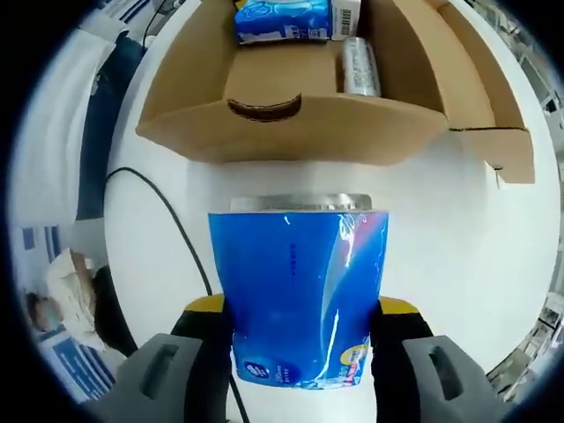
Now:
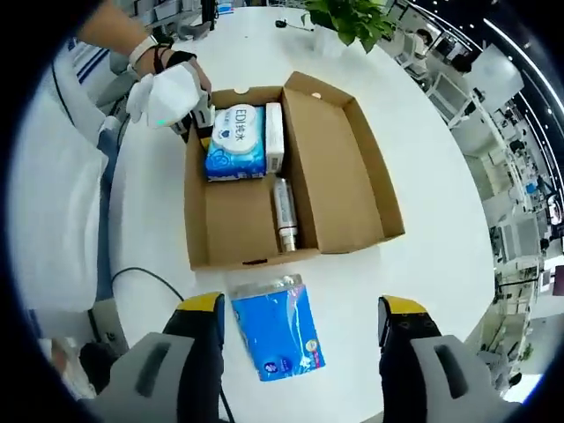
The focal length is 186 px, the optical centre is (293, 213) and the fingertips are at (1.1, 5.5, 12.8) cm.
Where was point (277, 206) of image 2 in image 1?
[346, 67]
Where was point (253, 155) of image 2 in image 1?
[311, 3]
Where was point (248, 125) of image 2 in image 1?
out of view
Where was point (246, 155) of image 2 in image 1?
[299, 3]
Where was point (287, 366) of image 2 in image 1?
[289, 377]
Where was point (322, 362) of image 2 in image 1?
[357, 381]
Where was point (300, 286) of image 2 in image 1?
[372, 214]
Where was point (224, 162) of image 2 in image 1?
[263, 11]
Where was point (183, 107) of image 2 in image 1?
out of view
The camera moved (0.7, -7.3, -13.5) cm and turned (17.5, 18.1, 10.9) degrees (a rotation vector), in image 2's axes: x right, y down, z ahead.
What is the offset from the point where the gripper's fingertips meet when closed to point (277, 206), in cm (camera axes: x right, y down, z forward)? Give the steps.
Same point in image 1: (346, 67)
Lens distortion: too large to triangulate
Estimated depth ~ 28.5 cm
Right of the camera = (x - centre x) * depth / focal length = (277 - 293) * 28.5 / 186 = -2.5 cm
Down from the camera = (y - centre y) * depth / focal length = (206 - 213) * 28.5 / 186 = -1.1 cm
Offset = (right, down, depth) - fingertips = (-2.5, -1.1, 28.5) - (1.1, 5.5, 12.8) = (-3.6, -6.6, 15.7) cm
If I closed now, would that point be between the fingertips? no
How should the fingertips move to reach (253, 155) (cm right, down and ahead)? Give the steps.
Same point in image 1: (311, 3)
Lens distortion: too large to triangulate
Estimated depth ~ 27.3 cm
Right of the camera ~ -6.2 cm
Down from the camera ~ -9.0 cm
Offset = (right, down, depth) - fingertips = (-6.2, -9.0, 27.3) - (1.1, 5.5, 12.8) = (-7.3, -14.5, 14.5) cm
If I closed now, would that point be between the fingertips? no
